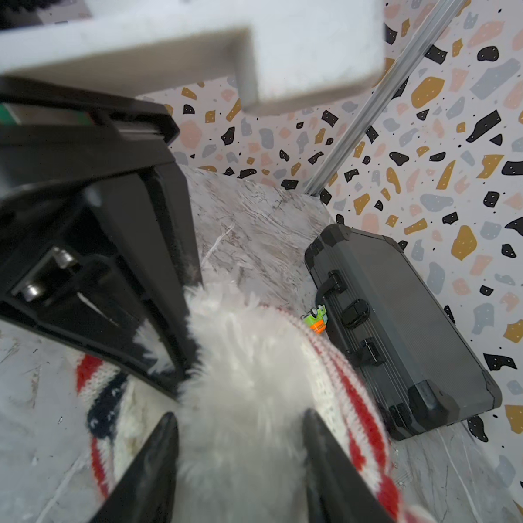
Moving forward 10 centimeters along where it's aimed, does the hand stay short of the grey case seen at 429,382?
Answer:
Yep
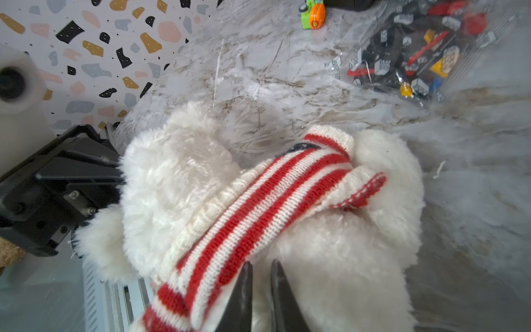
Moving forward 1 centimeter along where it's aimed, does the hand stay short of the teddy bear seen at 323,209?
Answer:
Yep
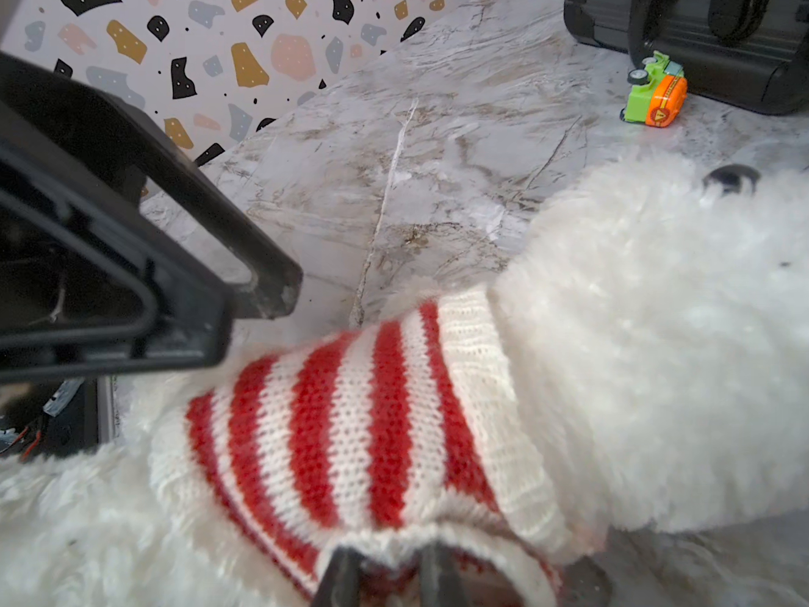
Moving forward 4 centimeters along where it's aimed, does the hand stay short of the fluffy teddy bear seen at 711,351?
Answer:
Nope
